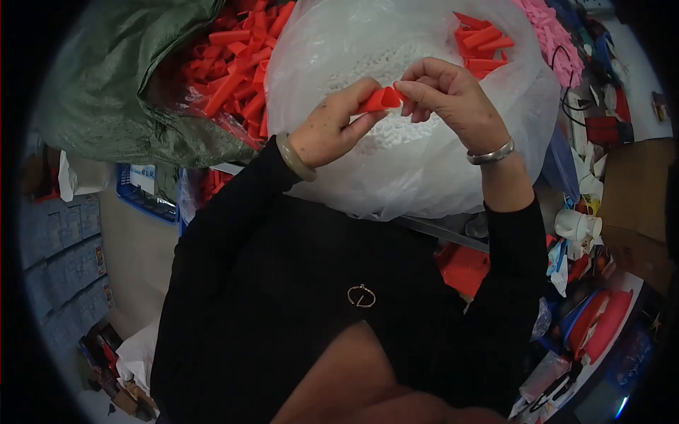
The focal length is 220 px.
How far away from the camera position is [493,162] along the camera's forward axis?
182 mm

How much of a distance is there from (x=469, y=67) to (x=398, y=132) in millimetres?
211

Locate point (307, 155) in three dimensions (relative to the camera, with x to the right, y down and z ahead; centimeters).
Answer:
(-4.5, -5.9, 22.2)

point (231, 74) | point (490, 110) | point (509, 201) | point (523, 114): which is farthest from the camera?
point (231, 74)

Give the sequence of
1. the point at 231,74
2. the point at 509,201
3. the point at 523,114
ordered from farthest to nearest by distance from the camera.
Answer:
the point at 231,74
the point at 523,114
the point at 509,201

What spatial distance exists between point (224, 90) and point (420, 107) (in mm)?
305

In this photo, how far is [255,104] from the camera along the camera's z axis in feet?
1.06

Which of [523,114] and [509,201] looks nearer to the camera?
[509,201]

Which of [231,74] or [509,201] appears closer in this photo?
[509,201]

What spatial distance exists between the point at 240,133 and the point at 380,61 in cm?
29.3

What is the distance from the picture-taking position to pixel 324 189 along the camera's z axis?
32.1 cm

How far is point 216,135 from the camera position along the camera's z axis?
31.0 cm

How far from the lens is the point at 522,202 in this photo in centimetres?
18.0

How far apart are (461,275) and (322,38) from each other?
2.498 ft

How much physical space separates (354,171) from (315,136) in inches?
4.71

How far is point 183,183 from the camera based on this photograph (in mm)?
702

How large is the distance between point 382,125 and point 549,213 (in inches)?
22.39

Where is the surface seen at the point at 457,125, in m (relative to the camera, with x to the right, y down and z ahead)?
(0.097, -0.079, 0.170)

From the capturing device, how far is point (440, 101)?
0.553 ft

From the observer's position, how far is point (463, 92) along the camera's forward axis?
0.16m

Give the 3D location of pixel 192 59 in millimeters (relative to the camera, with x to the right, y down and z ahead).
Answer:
(-290, -280, 242)

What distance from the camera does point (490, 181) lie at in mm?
202
